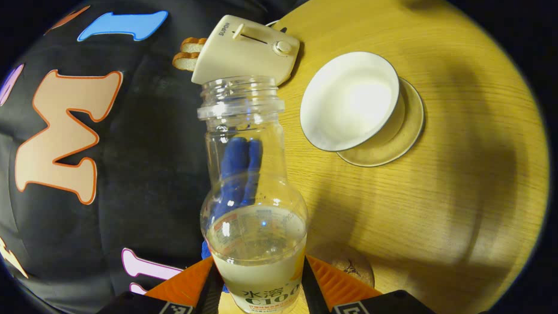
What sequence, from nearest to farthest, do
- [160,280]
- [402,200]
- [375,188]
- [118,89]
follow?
[402,200] < [375,188] < [118,89] < [160,280]

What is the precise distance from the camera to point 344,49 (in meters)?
0.215

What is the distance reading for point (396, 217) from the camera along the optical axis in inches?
4.51

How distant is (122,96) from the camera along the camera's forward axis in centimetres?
32.6

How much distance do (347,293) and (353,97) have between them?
150mm

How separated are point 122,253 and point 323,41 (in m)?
0.697

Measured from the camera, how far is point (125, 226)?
0.334 meters

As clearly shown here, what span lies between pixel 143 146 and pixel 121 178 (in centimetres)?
10.5

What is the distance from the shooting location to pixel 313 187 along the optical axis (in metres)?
0.199

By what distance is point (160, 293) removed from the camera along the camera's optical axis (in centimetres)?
5.9

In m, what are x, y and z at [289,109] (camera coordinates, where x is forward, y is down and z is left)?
(0.289, -0.084, -0.017)

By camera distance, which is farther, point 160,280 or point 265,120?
point 160,280

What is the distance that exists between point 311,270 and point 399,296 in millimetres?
61

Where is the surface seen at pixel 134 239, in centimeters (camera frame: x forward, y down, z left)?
(34.5, 23.1, 37.2)

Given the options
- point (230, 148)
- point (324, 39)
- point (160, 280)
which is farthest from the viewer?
point (160, 280)

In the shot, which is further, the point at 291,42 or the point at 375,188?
the point at 291,42

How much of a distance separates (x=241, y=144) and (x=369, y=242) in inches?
4.95

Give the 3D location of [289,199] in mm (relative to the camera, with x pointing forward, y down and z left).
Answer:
(90, 23, -5)

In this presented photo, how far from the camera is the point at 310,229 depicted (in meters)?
0.181

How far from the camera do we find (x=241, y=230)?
0.081 metres

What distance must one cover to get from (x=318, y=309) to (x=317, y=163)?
16.4cm

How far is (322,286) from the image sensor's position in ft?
0.263

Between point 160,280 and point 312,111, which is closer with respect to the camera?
point 312,111
